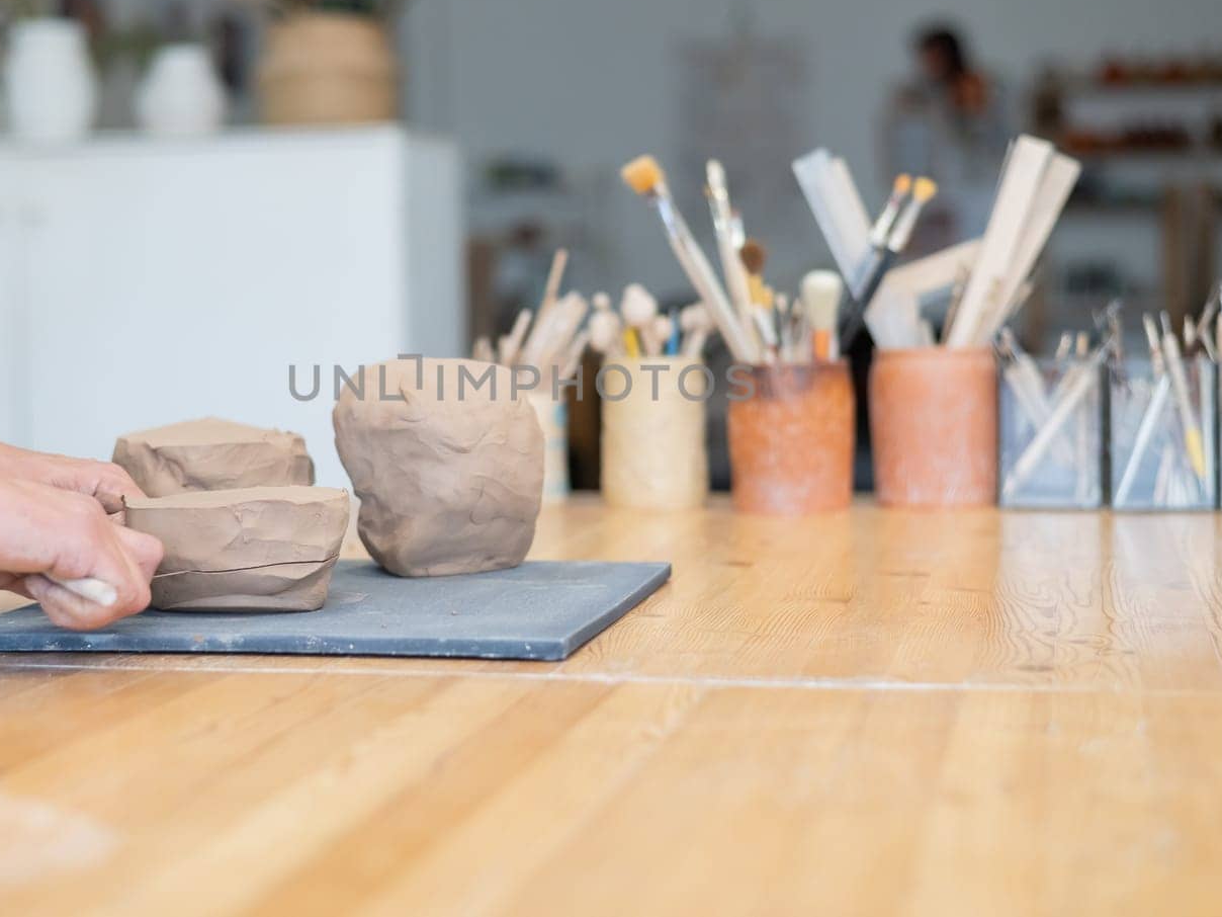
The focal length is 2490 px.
Operator: checking depth order, the cut clay piece at x=245, y=547 or the clear plastic container at x=1162, y=435 nearer the camera?
Robot: The cut clay piece.
Operator: how long the clear plastic container at x=1162, y=435 is in metres? No need to be exact.
Robot: Approximately 0.1 m.
Operator: Would the clear plastic container at x=1162, y=435 go between two walls 0.055 m apart?
Robot: No.
Operator: What's the distance from my viewpoint to the pottery tool at x=1000, y=241 in metres? No need to be exact.
Robot: Approximately 1.8 m.
Operator: For the log: distance between the paintbrush at x=690, y=254 and the clear plastic container at x=1162, y=435 in metres? No need to be exact.
Robot: Approximately 0.4 m.
